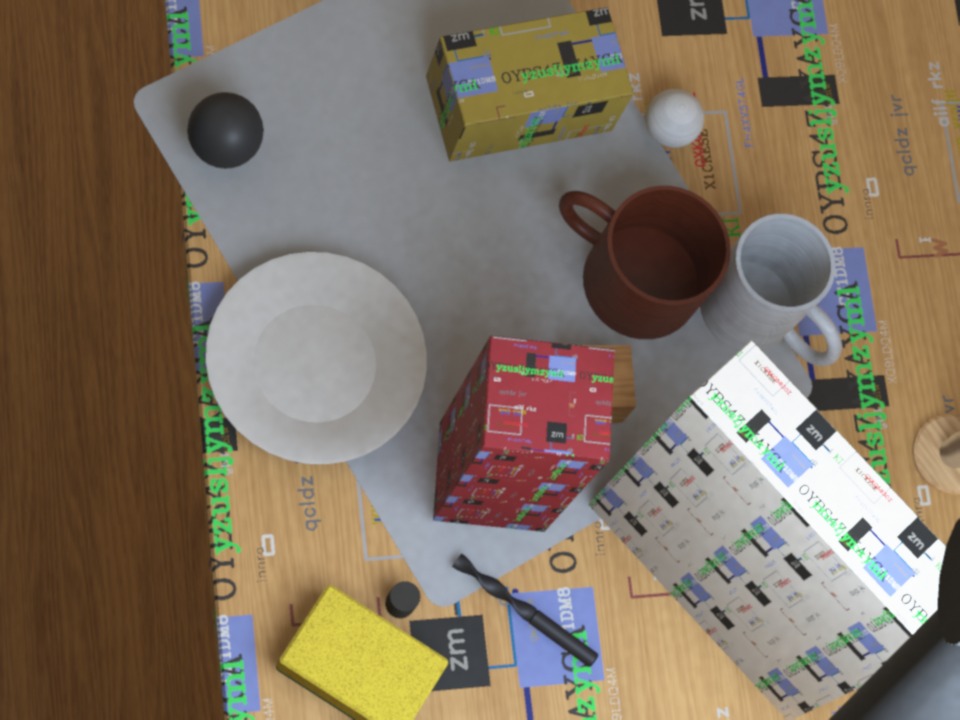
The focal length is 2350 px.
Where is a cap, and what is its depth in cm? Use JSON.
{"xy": [402, 599], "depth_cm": 153.0}
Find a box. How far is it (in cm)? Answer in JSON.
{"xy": [528, 83], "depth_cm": 160.3}
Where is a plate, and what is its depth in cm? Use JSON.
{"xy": [316, 358], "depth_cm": 159.0}
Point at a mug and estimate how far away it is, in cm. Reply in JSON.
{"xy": [781, 278], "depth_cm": 166.3}
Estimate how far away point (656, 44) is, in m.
1.706
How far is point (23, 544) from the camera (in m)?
2.335
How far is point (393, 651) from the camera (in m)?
1.513
